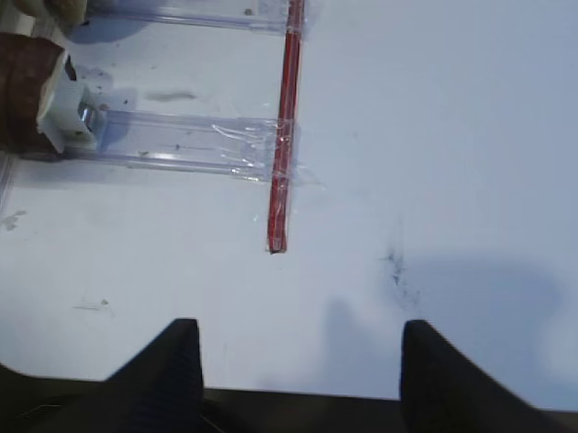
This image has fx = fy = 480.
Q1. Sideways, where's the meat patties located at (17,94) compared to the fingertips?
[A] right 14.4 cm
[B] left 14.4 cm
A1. B

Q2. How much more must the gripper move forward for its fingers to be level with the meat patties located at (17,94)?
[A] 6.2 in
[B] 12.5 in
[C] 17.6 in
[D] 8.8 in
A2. A

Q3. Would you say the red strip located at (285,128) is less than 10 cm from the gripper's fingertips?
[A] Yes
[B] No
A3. B

